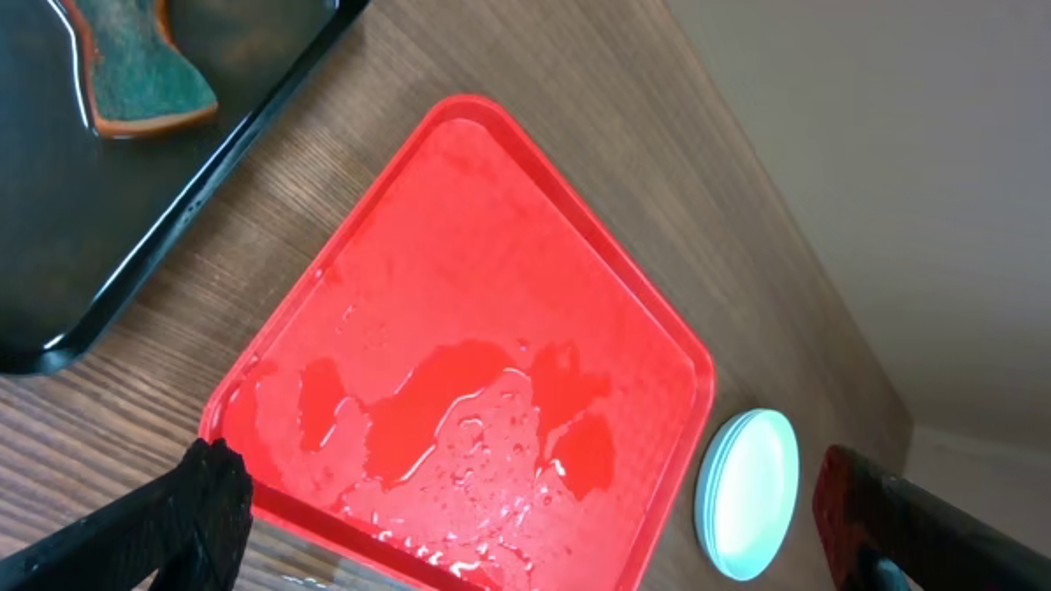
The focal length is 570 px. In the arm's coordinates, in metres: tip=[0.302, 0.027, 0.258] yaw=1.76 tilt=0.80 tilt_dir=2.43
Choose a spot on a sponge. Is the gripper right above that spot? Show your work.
Sponge: at (150, 95)
Spot straight below the gripper: (216, 336)
Offset right in the picture ≈ -0.035 m
Offset up in the picture ≈ 0.116 m
Picture right, in the arm's axes = (cos(yaw), sin(yaw)) = (cos(1.76), sin(1.76)) = (-0.188, 0.982)
Picture up, in the arm's axes = (-sin(yaw), cos(yaw)) = (-0.982, -0.188)
Move = offset right × picture right + offset up × picture up = -0.035 × (-0.188, 0.982) + 0.116 × (-0.982, -0.188) = (-0.107, -0.056) m
Goal = tip + move = (0.302, 0.027) + (-0.107, -0.056) = (0.195, -0.029) m
Length of the move = √((-0.107)² + (-0.056)²) = 0.121 m
Lined up (within 0.02 m)? 0.121 ≥ 0.02, so no
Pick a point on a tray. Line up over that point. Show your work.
Tray: at (457, 407)
Spot straight below the gripper: (216, 336)
Offset right in the picture ≈ 0.154 m
Offset up in the picture ≈ -0.057 m
Picture right, in the arm's axes = (cos(yaw), sin(yaw)) = (cos(1.76), sin(1.76)) = (-0.188, 0.982)
Picture up, in the arm's axes = (-sin(yaw), cos(yaw)) = (-0.982, -0.188)
Move = offset right × picture right + offset up × picture up = 0.154 × (-0.188, 0.982) + (-0.057) × (-0.982, -0.188) = (0.027, 0.162) m
Goal = tip + move = (0.302, 0.027) + (0.027, 0.162) = (0.329, 0.189) m
Length of the move = √(0.027² + 0.162²) = 0.164 m
Lined up before moving (within 0.02 m)? 0.164 ≥ 0.02, so no
